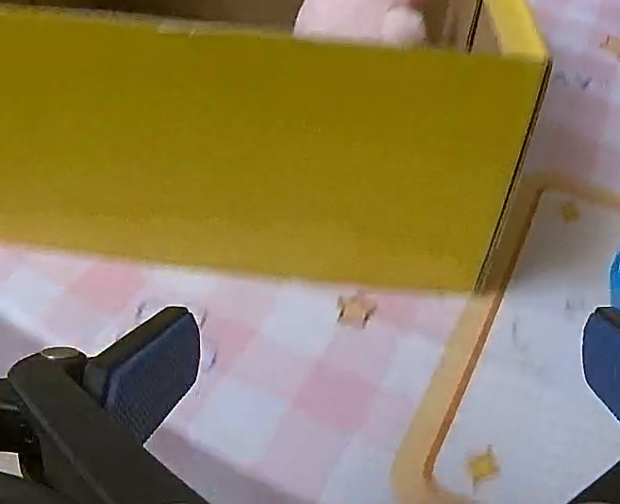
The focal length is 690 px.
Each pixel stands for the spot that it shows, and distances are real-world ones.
The distance separating the spot at pixel column 77, row 177 and the spot at pixel column 99, row 295 is roughly 52 mm.
A straight line from the spot at pixel column 332, row 389 to the spot at pixel column 353, row 368 would be 13 mm long.
In the real scene, the spot at pixel column 4, row 56 and the spot at pixel column 53, row 419 are separated by 195 mm, point to point.
The spot at pixel column 53, row 419 has a depth from the camera of 77 mm.
